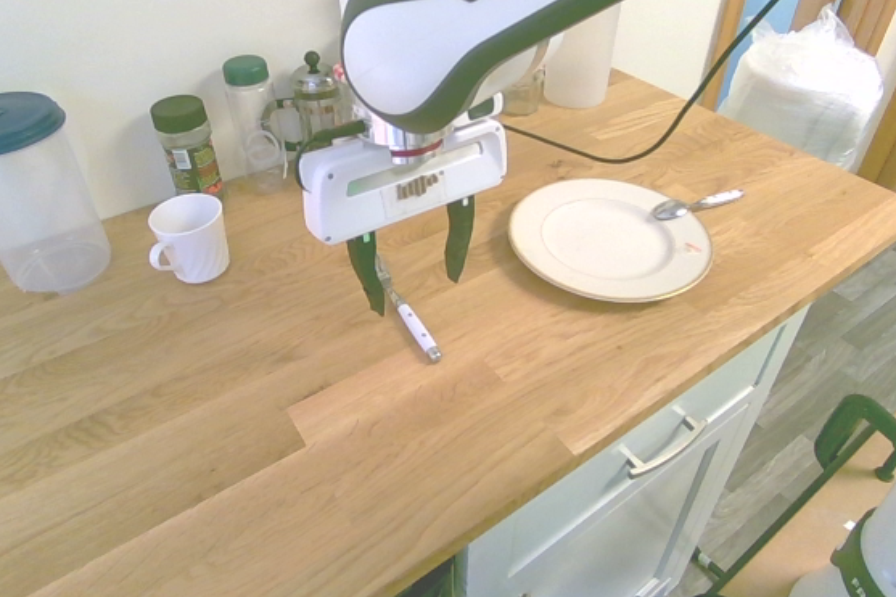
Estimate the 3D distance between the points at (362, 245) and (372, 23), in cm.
24.4
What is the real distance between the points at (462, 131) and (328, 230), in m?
0.145
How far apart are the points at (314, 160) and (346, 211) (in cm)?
5.2
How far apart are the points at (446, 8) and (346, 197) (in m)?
0.223
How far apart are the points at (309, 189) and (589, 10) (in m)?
0.287
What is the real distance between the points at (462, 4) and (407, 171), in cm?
23.1
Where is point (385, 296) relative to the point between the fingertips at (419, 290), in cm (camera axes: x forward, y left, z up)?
-3.6, 3.2, -0.3
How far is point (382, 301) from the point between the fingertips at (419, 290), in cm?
5.0
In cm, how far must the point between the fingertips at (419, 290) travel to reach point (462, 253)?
5.8
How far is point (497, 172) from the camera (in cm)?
60.8
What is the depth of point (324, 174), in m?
0.508
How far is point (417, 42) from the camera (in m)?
0.353
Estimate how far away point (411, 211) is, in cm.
57.1
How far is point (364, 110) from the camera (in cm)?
51.3
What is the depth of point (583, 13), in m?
0.314
